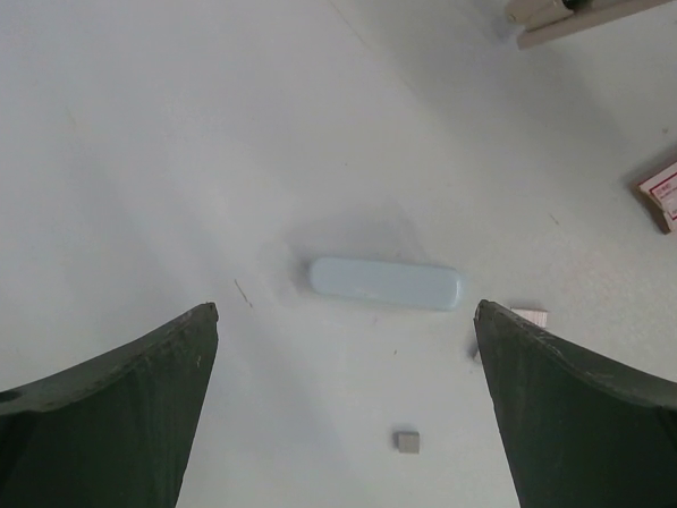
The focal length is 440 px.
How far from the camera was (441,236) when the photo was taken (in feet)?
1.087

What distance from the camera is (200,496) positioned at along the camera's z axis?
332 millimetres

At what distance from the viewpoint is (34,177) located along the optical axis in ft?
1.244

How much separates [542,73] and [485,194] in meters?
0.105

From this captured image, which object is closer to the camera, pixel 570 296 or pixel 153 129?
pixel 570 296

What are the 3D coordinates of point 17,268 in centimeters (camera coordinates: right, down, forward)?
(-26.7, 1.2, 37.1)

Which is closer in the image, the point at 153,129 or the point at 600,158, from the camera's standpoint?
the point at 600,158

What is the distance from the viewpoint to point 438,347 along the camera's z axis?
323mm

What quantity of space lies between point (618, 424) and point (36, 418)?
0.298ft

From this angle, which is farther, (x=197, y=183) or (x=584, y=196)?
(x=197, y=183)

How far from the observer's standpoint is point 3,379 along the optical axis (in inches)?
14.19

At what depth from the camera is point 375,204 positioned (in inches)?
13.41

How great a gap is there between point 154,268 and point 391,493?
25.0cm

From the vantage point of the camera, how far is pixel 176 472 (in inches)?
4.38

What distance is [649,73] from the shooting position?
0.325m

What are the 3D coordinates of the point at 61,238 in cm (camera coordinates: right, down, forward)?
(-22.9, -1.3, 37.0)

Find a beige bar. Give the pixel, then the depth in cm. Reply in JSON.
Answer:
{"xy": [598, 3], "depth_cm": 25.2}

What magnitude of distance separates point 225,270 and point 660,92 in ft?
1.170
